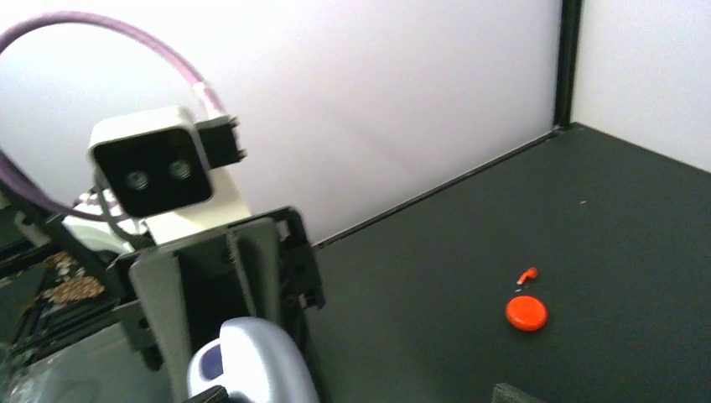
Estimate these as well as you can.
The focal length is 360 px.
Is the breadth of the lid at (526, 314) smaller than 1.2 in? Nope.
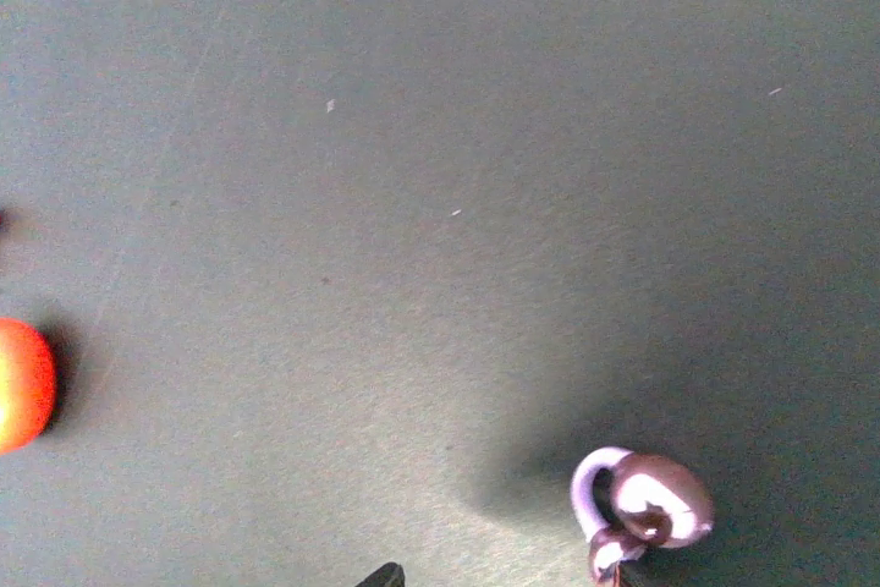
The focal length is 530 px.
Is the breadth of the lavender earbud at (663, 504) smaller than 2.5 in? Yep.
